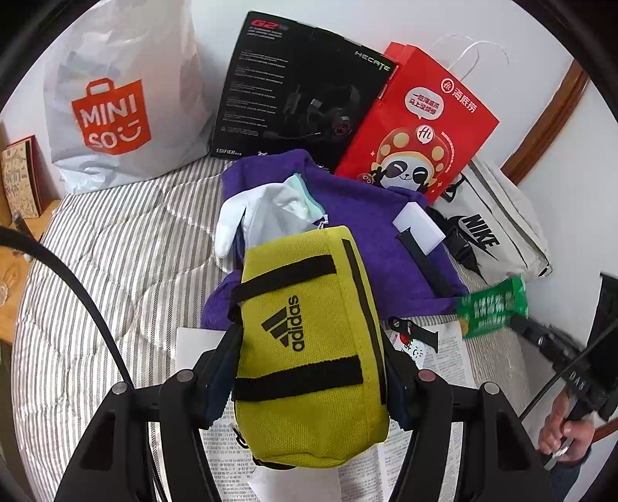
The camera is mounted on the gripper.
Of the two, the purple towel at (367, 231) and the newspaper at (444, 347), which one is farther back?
The purple towel.
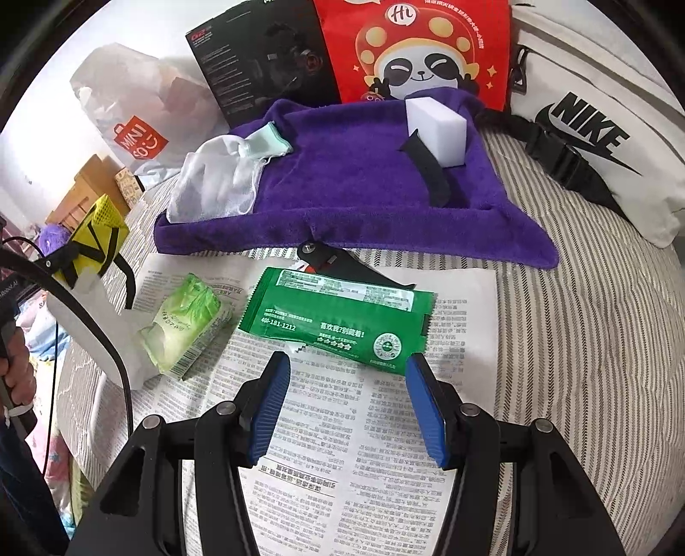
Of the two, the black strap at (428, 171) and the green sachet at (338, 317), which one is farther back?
The black strap.
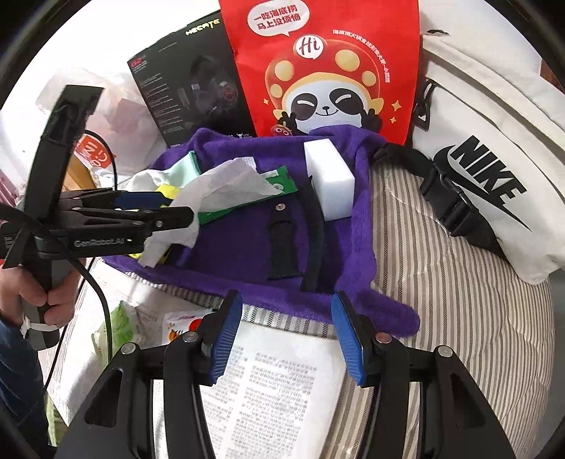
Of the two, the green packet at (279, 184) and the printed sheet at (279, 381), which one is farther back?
The green packet.
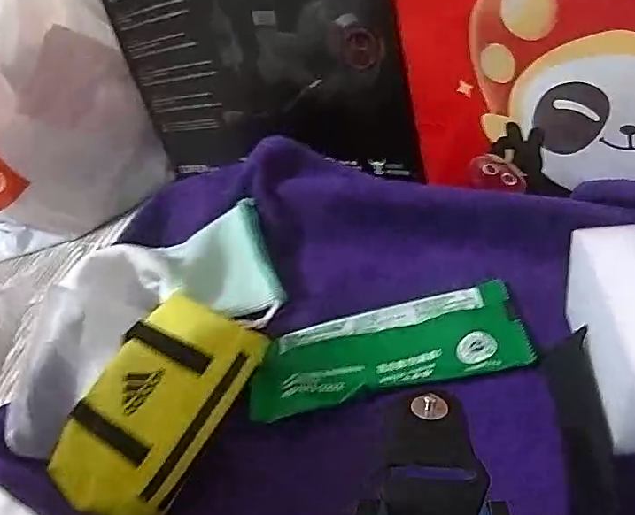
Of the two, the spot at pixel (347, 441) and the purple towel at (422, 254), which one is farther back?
The purple towel at (422, 254).
